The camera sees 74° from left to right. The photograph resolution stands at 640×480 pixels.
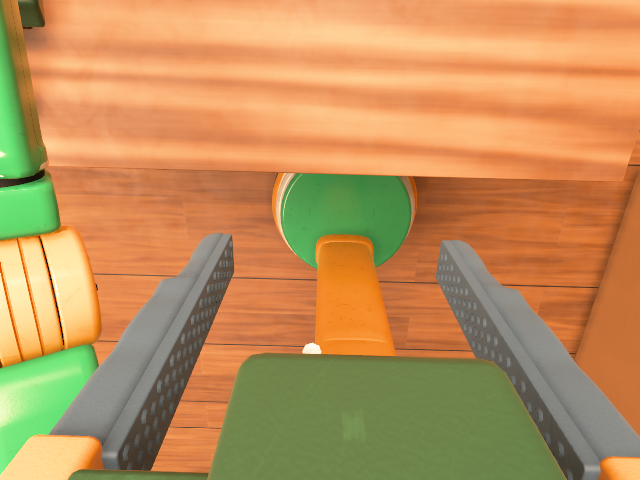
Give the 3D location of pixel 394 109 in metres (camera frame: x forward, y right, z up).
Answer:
(0.485, 0.085, 0.150)

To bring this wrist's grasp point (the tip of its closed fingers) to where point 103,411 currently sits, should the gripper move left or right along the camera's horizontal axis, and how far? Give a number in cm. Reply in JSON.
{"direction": "left", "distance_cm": 4.8}

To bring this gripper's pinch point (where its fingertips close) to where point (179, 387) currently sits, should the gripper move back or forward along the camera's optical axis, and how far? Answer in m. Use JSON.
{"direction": "back", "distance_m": 0.064}

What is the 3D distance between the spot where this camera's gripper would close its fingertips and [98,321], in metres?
0.147

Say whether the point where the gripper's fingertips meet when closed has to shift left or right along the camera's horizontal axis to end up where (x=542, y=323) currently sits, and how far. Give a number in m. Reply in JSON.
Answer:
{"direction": "right", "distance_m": 0.053}

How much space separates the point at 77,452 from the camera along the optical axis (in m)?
0.070

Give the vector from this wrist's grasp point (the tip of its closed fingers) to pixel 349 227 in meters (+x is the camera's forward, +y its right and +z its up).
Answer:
(0.970, 0.073, 0.040)

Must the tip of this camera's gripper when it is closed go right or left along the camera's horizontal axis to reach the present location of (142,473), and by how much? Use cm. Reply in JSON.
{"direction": "left", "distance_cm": 3.1}

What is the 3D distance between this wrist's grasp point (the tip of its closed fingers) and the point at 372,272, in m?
0.822

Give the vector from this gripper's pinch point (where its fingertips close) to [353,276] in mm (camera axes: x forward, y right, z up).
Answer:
(776, 68, -75)

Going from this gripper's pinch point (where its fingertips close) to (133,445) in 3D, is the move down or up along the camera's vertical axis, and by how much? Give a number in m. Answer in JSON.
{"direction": "down", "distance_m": 0.033}

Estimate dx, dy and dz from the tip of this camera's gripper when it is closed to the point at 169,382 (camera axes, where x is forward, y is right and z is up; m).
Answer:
(-0.072, -0.041, -0.026)

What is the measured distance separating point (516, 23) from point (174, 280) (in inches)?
18.64

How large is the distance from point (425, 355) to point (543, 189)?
0.702m

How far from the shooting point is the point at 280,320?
1502mm

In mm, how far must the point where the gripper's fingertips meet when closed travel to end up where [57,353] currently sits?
166

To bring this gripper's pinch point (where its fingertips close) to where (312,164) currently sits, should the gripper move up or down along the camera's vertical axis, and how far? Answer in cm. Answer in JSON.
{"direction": "up", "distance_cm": 9.8}

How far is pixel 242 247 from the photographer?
4.552ft

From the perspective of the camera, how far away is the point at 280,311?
148.7cm

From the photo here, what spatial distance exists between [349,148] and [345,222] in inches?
24.92
